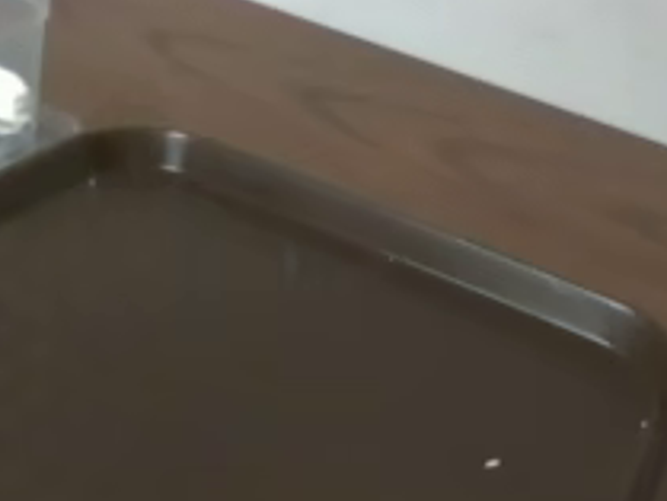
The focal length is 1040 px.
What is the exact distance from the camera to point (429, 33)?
65.5 cm

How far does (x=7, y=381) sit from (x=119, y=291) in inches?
2.55

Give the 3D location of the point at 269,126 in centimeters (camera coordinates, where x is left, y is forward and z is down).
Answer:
(3.3, 55.3, -6.7)

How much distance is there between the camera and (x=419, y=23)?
65.5cm

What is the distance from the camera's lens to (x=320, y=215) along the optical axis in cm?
47.0

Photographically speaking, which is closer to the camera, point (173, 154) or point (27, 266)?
point (27, 266)

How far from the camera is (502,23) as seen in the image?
62.8cm

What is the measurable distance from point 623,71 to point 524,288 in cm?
22.6

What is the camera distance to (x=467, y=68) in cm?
65.1

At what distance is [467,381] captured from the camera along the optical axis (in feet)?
1.29

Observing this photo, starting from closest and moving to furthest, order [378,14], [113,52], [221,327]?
[221,327] → [113,52] → [378,14]

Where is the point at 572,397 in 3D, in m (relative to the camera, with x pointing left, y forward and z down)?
(-0.090, 0.390, 0.055)

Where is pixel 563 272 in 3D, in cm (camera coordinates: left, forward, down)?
(-10.6, 47.3, 1.0)

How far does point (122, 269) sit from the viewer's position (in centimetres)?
42.3

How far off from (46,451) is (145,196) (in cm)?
16.5

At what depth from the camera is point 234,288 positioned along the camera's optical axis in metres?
0.42

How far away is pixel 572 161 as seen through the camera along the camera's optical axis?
0.57 metres

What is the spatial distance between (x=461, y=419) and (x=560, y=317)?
0.264 ft

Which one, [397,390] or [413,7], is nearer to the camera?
[397,390]

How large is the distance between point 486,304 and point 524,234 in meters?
0.07

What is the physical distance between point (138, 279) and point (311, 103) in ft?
0.66

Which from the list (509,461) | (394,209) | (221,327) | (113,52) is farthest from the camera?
(113,52)

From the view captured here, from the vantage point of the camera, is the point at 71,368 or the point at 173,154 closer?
the point at 71,368
